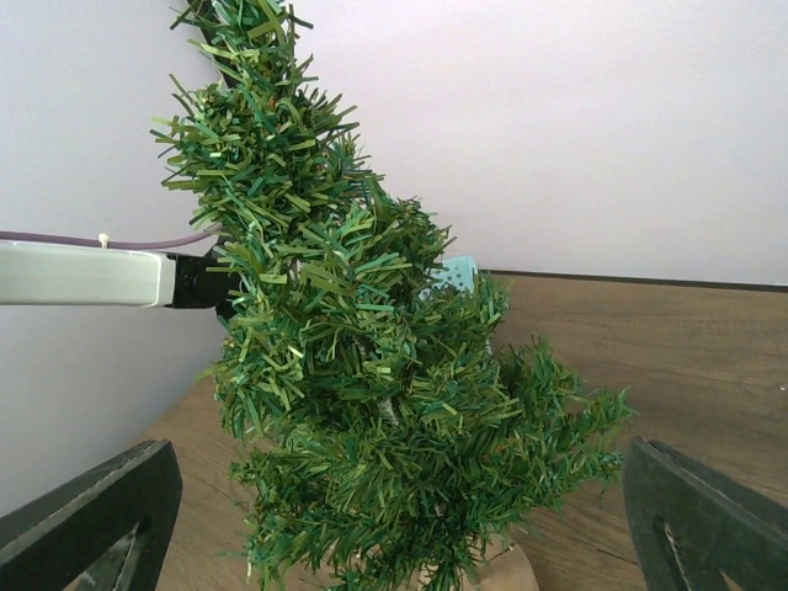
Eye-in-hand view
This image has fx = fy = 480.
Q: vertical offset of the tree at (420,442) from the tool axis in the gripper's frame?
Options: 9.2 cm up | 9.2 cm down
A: 9.2 cm down
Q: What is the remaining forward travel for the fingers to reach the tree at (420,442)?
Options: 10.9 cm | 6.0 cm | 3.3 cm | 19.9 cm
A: 10.9 cm
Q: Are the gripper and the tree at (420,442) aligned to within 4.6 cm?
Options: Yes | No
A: No
